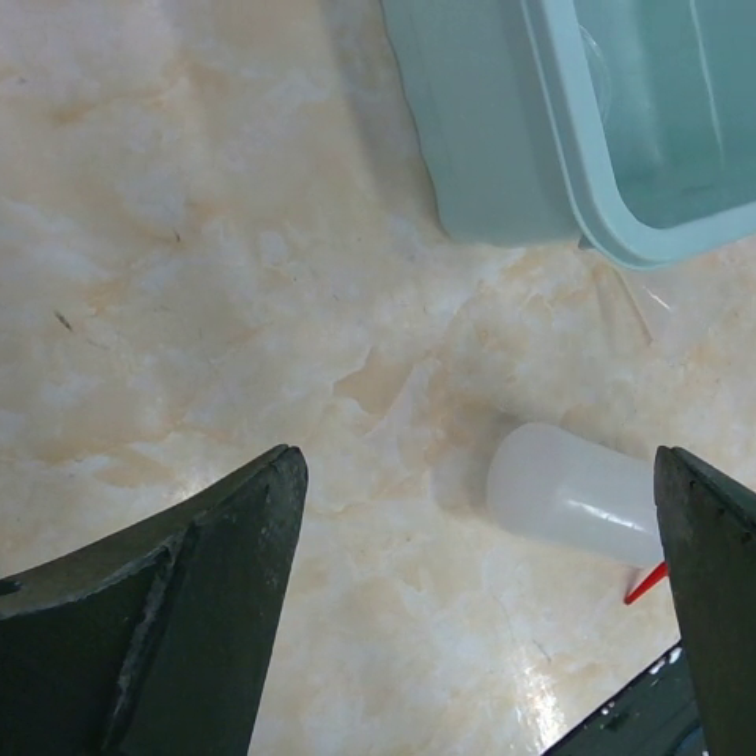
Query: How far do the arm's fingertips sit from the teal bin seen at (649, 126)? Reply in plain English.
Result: Around 33.6 cm, I'd say.
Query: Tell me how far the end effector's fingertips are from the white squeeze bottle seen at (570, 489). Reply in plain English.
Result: The gap is 19.2 cm.
